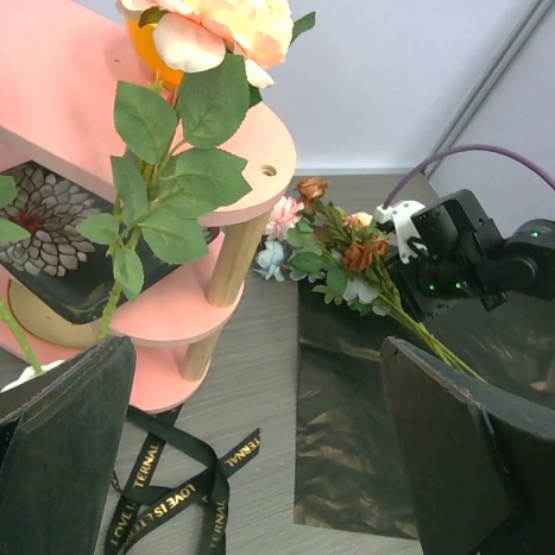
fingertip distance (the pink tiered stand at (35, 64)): 323 millimetres
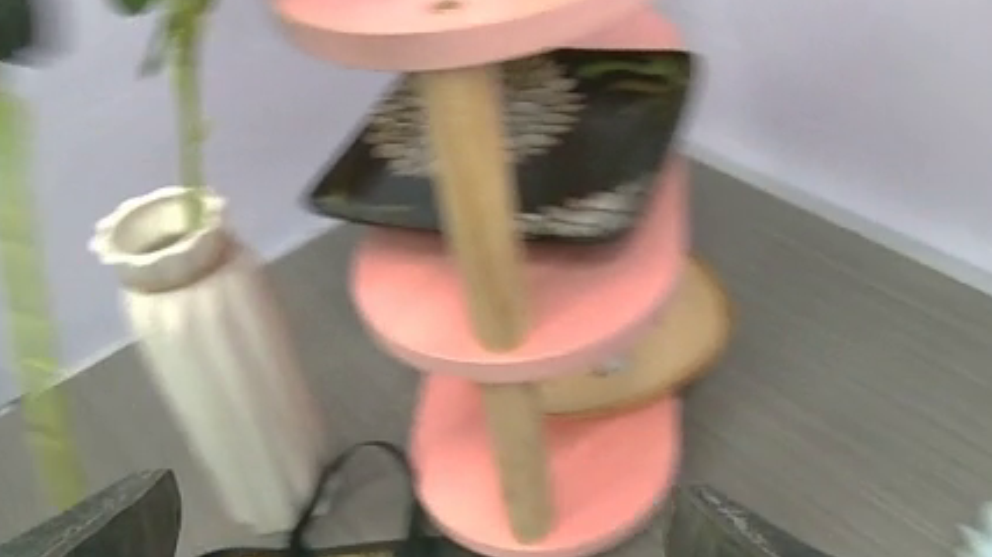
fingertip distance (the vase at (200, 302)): 374 millimetres
